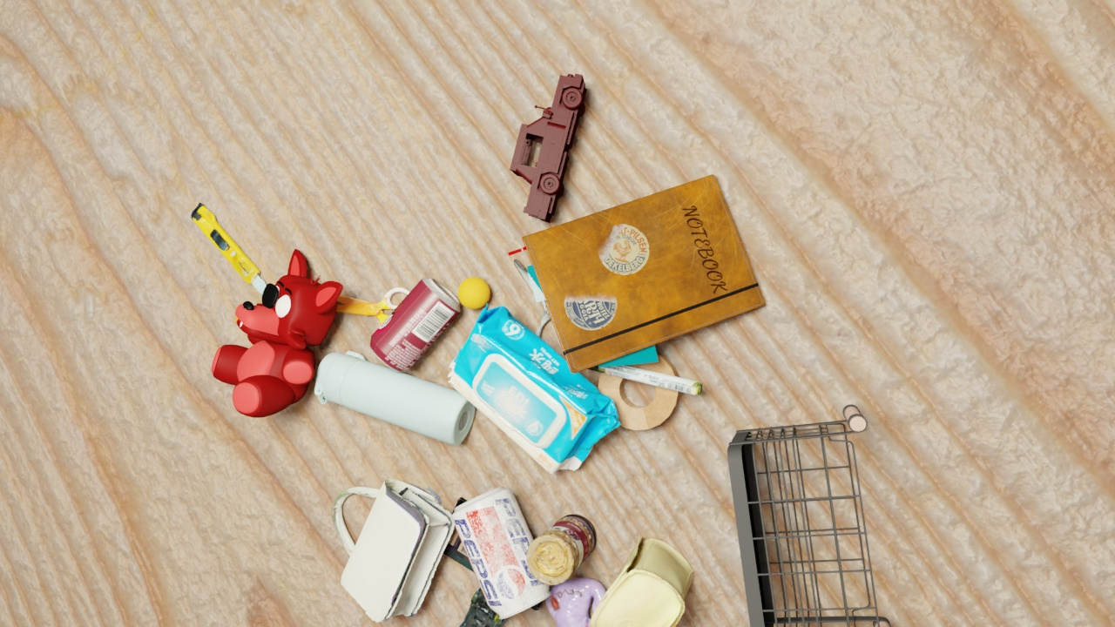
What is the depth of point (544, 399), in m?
0.907
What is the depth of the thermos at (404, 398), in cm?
100.9
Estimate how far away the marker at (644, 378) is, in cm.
91.1
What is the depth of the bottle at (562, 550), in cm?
92.0
